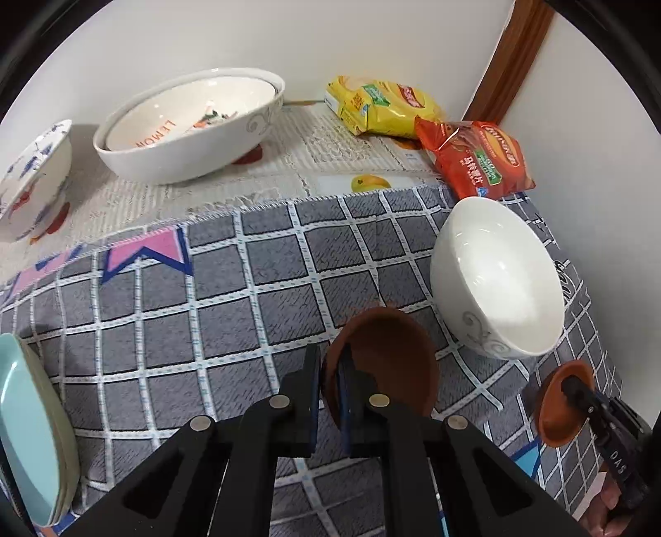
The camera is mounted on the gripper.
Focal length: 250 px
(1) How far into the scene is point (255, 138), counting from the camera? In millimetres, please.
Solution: 177 millimetres from the camera.
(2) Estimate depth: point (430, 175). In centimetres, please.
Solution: Roughly 24.4 centimetres.
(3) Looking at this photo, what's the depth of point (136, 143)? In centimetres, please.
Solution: Its depth is about 18.3 centimetres.
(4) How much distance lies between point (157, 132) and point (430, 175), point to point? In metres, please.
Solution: The distance is about 0.319 metres.
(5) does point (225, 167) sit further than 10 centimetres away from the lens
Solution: yes
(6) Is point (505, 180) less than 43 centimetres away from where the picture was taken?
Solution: yes
